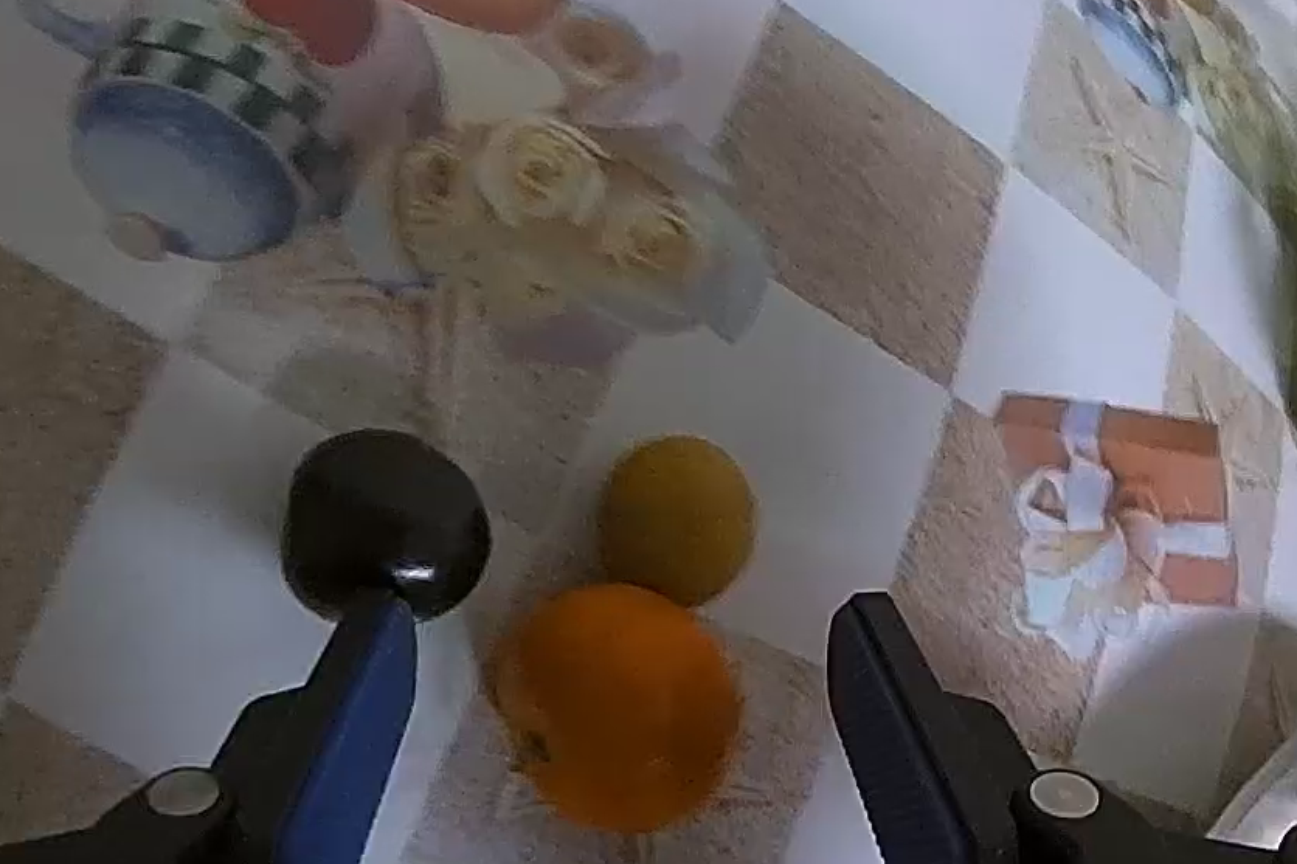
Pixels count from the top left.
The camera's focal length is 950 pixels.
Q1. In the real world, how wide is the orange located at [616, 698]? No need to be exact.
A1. 3 cm.

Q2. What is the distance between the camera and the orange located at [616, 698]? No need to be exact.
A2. 12 cm.

